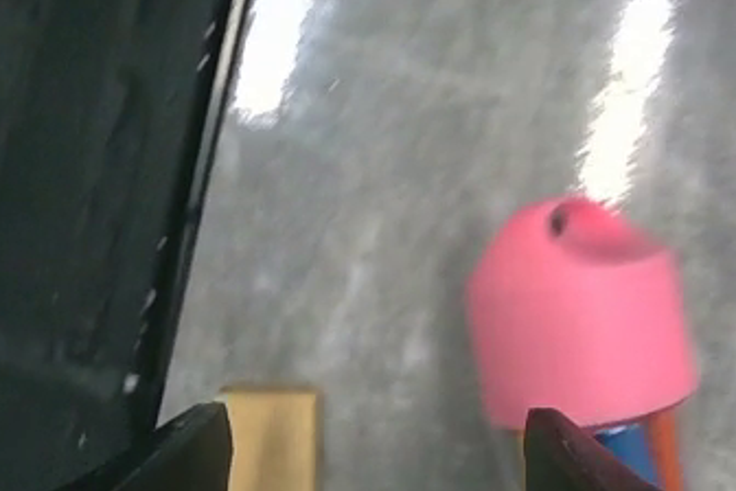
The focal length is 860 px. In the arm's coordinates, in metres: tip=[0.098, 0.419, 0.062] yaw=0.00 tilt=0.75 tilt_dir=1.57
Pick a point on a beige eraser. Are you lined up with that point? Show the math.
Beige eraser: pixel (270, 454)
Going straight down, the gripper lands at: (381, 374)
Gap right in the image ≈ -0.024 m
Gap up in the image ≈ -0.016 m
Image right, in the arm's axes = (cos(yaw), sin(yaw)) = (cos(0.00), sin(0.00)) = (1.000, 0.000)
Image up, in the arm's axes = (-sin(yaw), cos(yaw)) = (0.000, 1.000)
Move = gap right · image right + gap up · image up = -0.024 · (1.000, 0.000) + (-0.016) · (0.000, 1.000) = (-0.024, -0.016) m
New position = tip + move = (0.098, 0.419) + (-0.024, -0.016) = (0.074, 0.403) m
Length of the move = √((-0.024)² + (-0.016)²) = 0.029 m
Lined up (within 0.02 m)? 0.029 ≥ 0.02, so no
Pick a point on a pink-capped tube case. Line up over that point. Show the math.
Pink-capped tube case: pixel (581, 312)
Going straight down, the gripper lands at: (381, 374)
Gap right in the image ≈ 0.037 m
Gap up in the image ≈ 0.018 m
Image right, in the arm's axes = (cos(yaw), sin(yaw)) = (cos(0.00), sin(0.00)) = (1.000, 0.000)
Image up, in the arm's axes = (-sin(yaw), cos(yaw)) = (0.000, 1.000)
Move = gap right · image right + gap up · image up = 0.037 · (1.000, 0.000) + 0.018 · (0.000, 1.000) = (0.037, 0.018) m
New position = tip + move = (0.098, 0.419) + (0.037, 0.018) = (0.135, 0.437) m
Length of the move = √(0.037² + 0.018²) = 0.041 m
Lined up already (within 0.02 m)? 0.041 ≥ 0.02, so no
